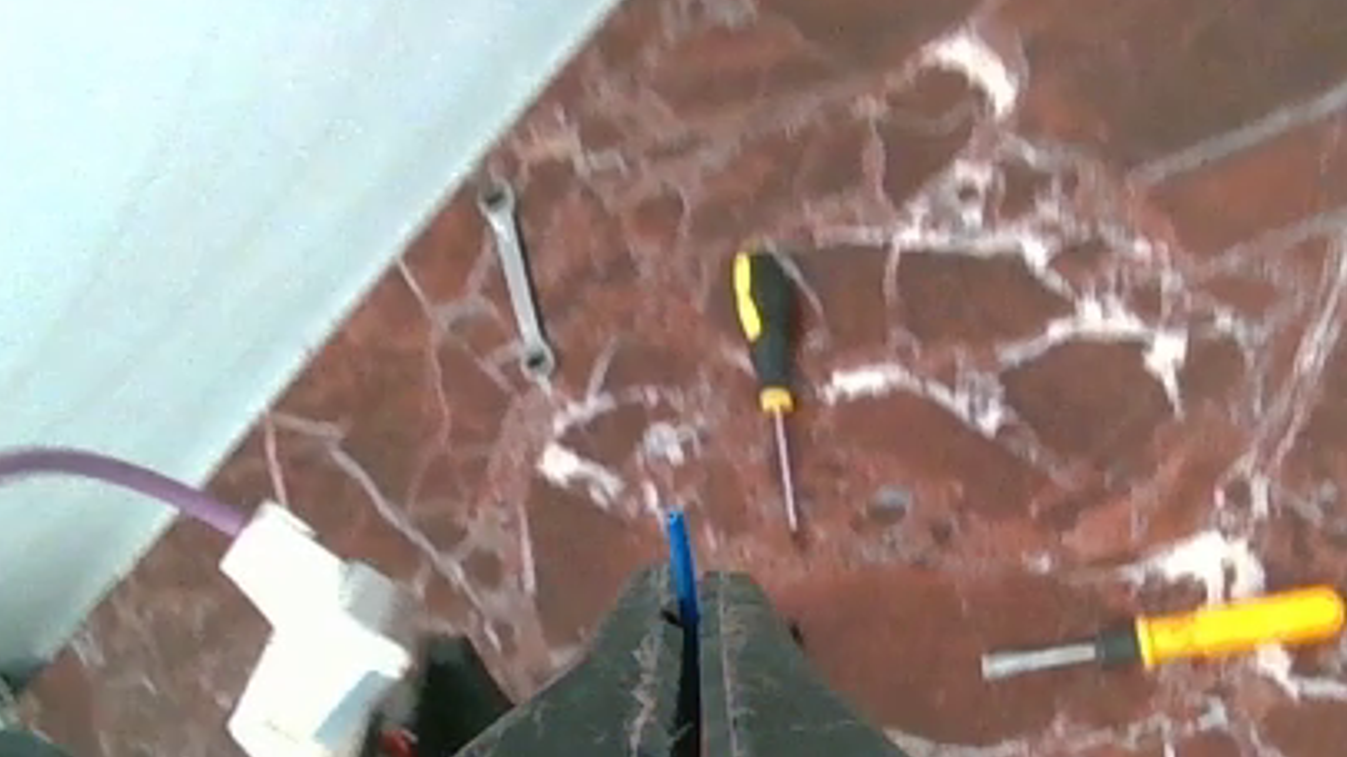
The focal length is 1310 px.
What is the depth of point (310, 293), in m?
0.784
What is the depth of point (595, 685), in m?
0.105
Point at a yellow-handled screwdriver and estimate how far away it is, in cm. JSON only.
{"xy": [1288, 615], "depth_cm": 47.4}
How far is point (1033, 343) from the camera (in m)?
0.577
